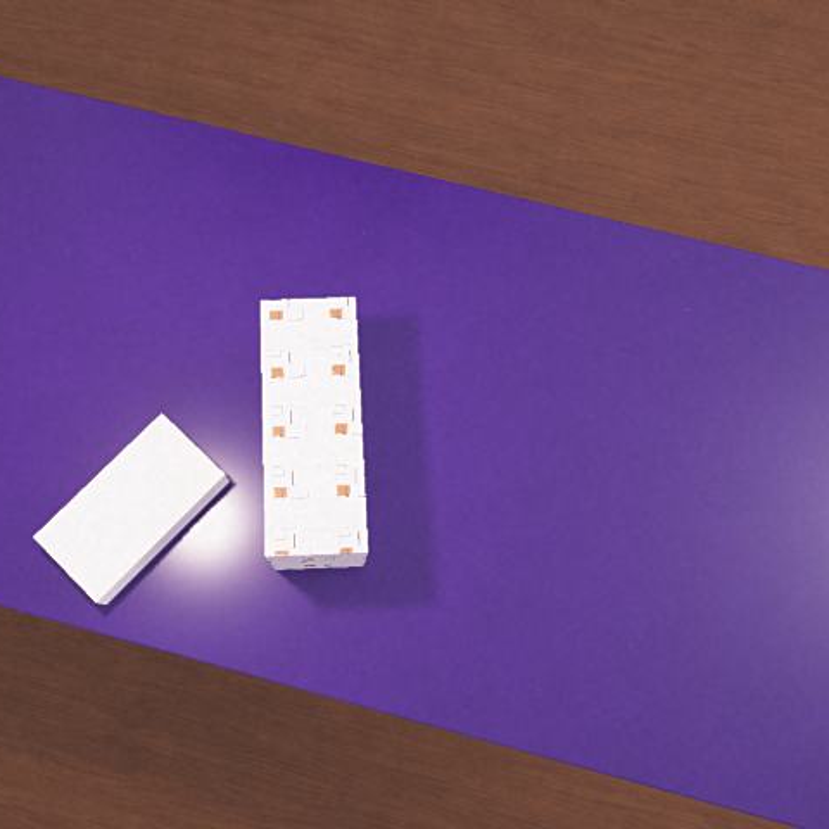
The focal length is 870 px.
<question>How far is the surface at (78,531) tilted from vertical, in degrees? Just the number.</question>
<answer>90</answer>
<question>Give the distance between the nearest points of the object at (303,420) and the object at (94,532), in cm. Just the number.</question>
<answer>4.7</answer>
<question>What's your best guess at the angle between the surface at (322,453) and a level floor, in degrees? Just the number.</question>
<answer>0</answer>
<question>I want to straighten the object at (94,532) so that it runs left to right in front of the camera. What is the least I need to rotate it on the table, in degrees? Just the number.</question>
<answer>48</answer>
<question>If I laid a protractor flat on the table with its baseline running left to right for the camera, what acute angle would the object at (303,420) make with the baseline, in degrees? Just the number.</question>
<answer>86</answer>
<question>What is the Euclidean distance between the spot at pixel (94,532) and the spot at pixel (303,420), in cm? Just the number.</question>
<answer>25.0</answer>
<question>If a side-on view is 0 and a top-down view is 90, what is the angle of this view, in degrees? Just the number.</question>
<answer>74</answer>
